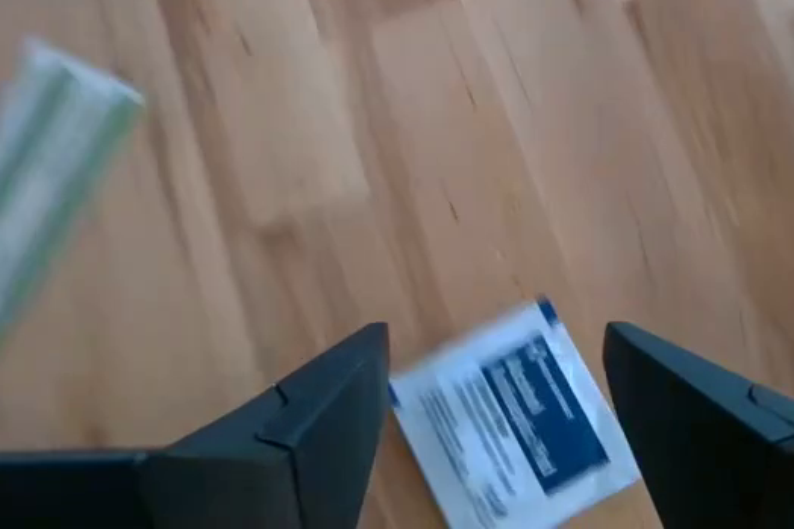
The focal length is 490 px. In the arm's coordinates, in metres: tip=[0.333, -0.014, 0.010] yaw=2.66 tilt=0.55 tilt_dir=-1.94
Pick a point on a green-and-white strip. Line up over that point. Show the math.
Green-and-white strip: at (32, 182)
Where the gripper would land: (504, 342)
Error right in the picture ~ -0.138 m
Error up in the picture ~ 0.045 m
Picture right, in the arm's axes = (cos(yaw), sin(yaw)) = (cos(2.66), sin(2.66)) = (-0.886, 0.463)
Picture up, in the arm's axes = (-sin(yaw), cos(yaw)) = (-0.463, -0.886)
Move = error right * picture right + error up * picture up = -0.138 * (-0.886, 0.463) + 0.045 * (-0.463, -0.886) = (0.101, -0.104) m
New position = tip + move = (0.333, -0.014) + (0.101, -0.104) = (0.434, -0.118) m
Distance to move = sqrt(0.101**2 + (-0.104)**2) = 0.145 m
Already lined up (within 0.02 m)? 0.145 >= 0.02, so no
